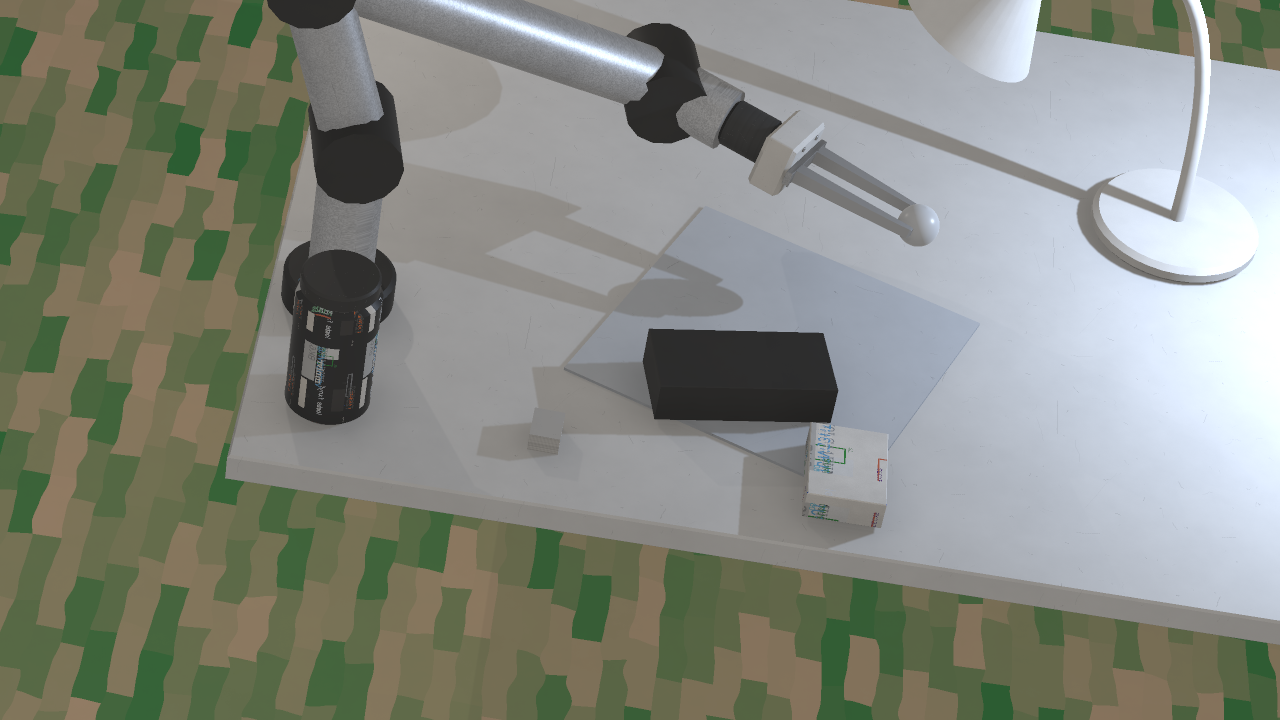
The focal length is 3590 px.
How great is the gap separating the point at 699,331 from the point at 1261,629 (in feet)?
1.773

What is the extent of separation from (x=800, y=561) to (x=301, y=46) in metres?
0.592

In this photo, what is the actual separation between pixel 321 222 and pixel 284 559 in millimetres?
796

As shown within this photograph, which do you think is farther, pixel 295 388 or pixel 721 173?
pixel 721 173

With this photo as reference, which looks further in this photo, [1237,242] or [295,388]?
[1237,242]

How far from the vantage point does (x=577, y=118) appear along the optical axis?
338.5cm

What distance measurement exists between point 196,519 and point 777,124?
3.067ft

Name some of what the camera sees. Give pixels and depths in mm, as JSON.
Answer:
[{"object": "jar", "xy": [334, 337], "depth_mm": 2939}, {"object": "box", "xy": [739, 376], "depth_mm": 3069}]

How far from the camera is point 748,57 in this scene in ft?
11.486

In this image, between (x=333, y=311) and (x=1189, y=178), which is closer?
(x=333, y=311)

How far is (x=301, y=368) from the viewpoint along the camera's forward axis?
2.972m

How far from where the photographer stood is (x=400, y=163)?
2.992 m

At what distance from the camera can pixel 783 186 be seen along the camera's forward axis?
10.403 ft

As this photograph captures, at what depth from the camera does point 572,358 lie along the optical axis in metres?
3.115

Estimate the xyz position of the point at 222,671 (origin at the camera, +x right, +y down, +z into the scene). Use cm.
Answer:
(-42.2, 31.5, 363.7)

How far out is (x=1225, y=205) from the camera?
11.149 ft

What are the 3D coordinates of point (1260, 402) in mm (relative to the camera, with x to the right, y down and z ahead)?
(554, 38, 3210)

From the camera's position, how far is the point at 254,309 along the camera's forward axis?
4.071 meters
